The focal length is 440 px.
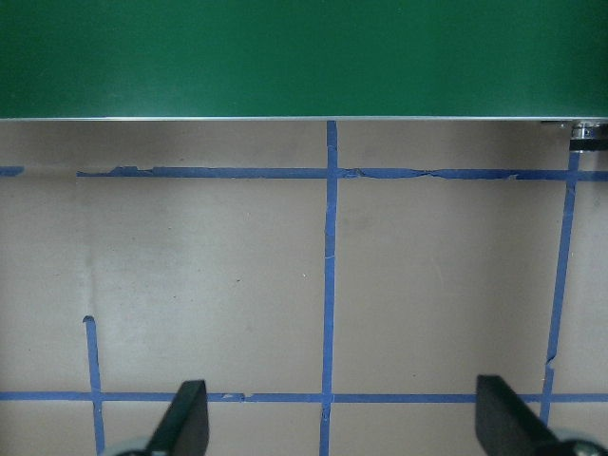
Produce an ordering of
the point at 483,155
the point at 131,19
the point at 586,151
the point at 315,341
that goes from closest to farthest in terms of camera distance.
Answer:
the point at 131,19 < the point at 586,151 < the point at 483,155 < the point at 315,341

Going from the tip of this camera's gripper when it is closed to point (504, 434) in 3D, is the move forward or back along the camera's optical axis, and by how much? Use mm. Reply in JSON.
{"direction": "back", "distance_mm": 36}

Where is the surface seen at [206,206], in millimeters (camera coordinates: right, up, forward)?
(-102, 18, 435)

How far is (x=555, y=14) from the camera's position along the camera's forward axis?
34.3 centimetres

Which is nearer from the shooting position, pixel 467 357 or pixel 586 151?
pixel 586 151

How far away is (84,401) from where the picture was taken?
0.468 m

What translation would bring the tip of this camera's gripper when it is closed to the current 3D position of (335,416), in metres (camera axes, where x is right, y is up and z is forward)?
(0.017, -0.147, 0.314)

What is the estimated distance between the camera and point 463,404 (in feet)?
1.550

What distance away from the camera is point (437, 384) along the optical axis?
468 mm

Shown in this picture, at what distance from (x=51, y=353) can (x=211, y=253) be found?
0.203 metres

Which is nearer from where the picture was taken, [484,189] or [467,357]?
[484,189]

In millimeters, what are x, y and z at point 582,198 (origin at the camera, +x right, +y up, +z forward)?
(272, 27, 436)

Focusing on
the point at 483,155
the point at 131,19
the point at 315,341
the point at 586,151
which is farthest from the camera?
the point at 315,341

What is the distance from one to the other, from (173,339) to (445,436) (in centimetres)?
31.1

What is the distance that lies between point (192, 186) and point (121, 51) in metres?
0.135

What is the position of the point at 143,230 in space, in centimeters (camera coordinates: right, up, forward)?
(-16.5, -0.5, 43.8)

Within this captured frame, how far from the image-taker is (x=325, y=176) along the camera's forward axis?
0.430 m

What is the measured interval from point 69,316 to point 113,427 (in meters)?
0.132

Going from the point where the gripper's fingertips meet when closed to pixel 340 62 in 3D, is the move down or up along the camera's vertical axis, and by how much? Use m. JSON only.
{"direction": "up", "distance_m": 0.189}

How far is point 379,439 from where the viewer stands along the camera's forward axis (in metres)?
0.479

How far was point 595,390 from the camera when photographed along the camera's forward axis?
1.547ft

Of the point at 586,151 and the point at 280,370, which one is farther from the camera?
the point at 280,370

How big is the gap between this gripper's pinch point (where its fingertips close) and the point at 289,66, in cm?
26.5

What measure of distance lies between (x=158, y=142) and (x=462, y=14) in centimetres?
29.0

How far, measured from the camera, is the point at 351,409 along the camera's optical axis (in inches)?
18.60

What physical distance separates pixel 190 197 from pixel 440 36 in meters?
0.266

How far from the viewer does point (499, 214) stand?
0.438 m
